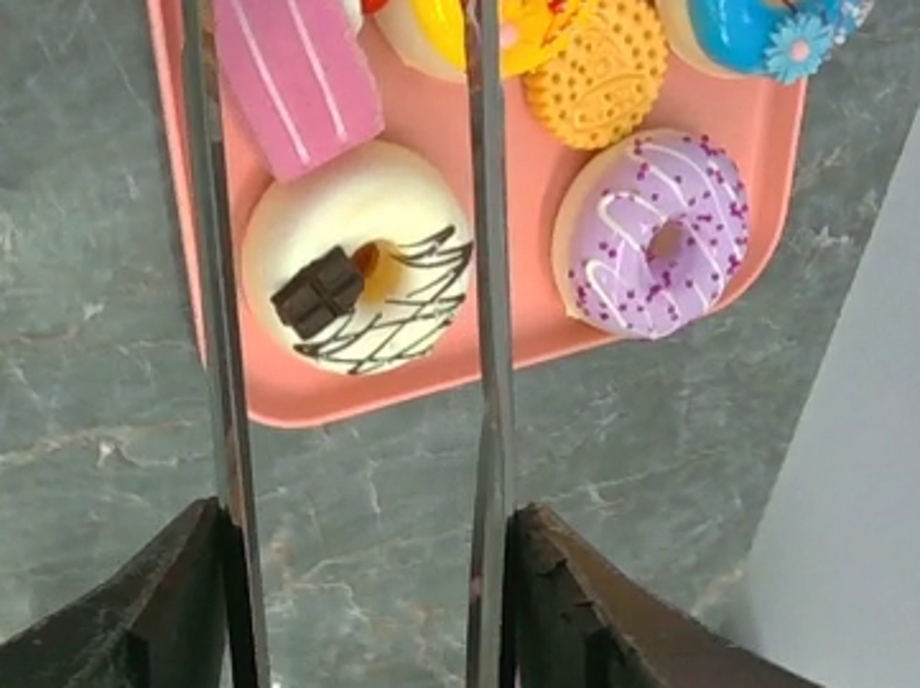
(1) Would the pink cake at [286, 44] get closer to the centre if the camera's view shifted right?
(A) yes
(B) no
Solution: B
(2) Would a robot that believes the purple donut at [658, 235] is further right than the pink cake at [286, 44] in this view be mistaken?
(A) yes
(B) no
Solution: B
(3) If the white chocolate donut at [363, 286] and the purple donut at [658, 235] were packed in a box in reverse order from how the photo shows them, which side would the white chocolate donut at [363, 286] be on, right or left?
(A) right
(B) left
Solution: A
